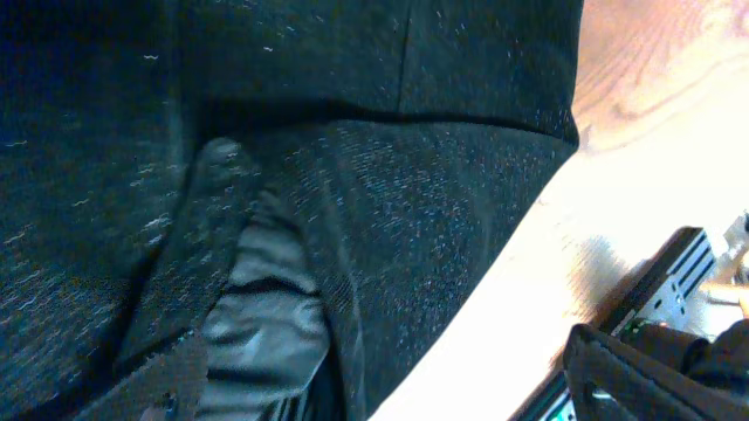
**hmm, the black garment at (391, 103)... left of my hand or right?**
Should be right.

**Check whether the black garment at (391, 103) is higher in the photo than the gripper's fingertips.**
Yes.

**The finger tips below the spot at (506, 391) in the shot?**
No.

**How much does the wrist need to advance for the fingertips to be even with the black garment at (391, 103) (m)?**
I'd say 0.244 m.

